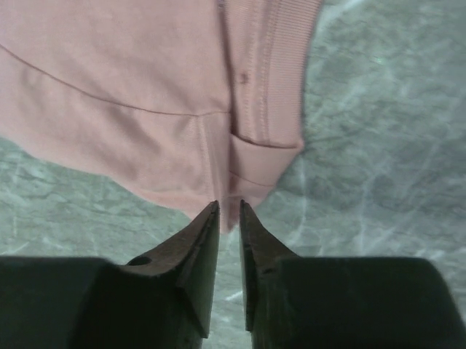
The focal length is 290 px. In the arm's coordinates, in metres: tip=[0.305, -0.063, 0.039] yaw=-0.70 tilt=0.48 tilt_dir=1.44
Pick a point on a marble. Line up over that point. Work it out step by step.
Marble: pixel (374, 187)
Spot straight below the gripper: (237, 193)
Gap right in the image ≈ 0.073 m
Gap up in the image ≈ 0.008 m
Image right, in the arm's axes = (cos(yaw), sin(yaw)) = (cos(-0.70), sin(-0.70)) = (0.765, -0.644)
Image up, in the arm's axes = (-sin(yaw), cos(yaw)) = (0.644, 0.765)
Move = gap right * image right + gap up * image up = 0.073 * (0.765, -0.644) + 0.008 * (0.644, 0.765) = (0.061, -0.041) m
Target = tip + move = (0.305, -0.063) + (0.061, -0.041) = (0.366, -0.104) m
Length of the move = sqrt(0.061^2 + (-0.041)^2) = 0.073 m
Lined up before the move (within 0.02 m)? 0.073 >= 0.02, so no
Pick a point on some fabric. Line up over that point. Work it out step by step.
Fabric: pixel (165, 97)
Spot straight below the gripper: (237, 193)
Gap right in the image ≈ -0.039 m
Gap up in the image ≈ 0.051 m
Image right, in the arm's axes = (cos(yaw), sin(yaw)) = (cos(-0.70), sin(-0.70)) = (0.765, -0.644)
Image up, in the arm's axes = (-sin(yaw), cos(yaw)) = (0.644, 0.765)
Move = gap right * image right + gap up * image up = -0.039 * (0.765, -0.644) + 0.051 * (0.644, 0.765) = (0.003, 0.064) m
Target = tip + move = (0.305, -0.063) + (0.003, 0.064) = (0.308, 0.001) m
Length of the move = sqrt(0.003^2 + 0.064^2) = 0.064 m
Lined up before the move (within 0.02 m)? 0.064 >= 0.02, so no
